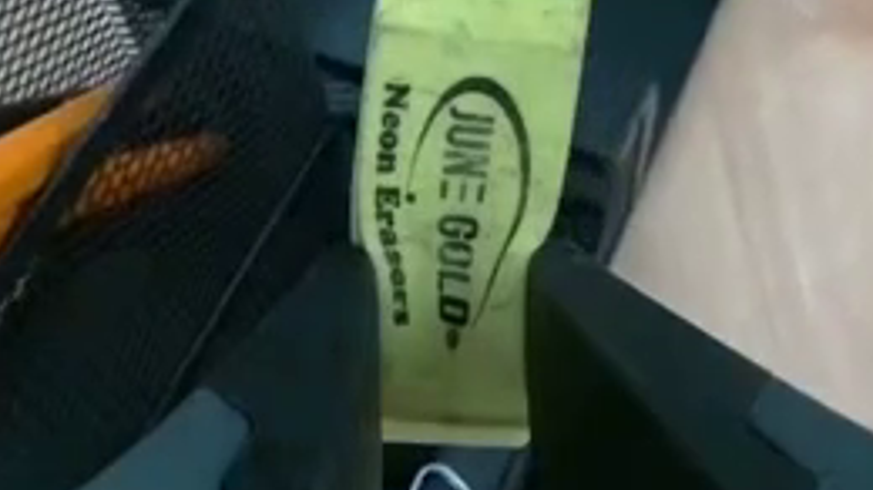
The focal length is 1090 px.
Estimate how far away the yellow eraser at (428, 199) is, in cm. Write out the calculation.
Physical size ≈ 1.9 cm
Endpoints: (355, 188), (554, 218)
Size in pixels = sqrt((554 - 355)^2 + (218 - 188)^2) = 201 px
Distance from the camera = focal length * physical size / size in pixels = 1090 * 1.9 / 201 = 10.3 cm
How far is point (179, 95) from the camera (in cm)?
14.6
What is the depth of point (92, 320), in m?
0.15
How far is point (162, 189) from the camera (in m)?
0.15
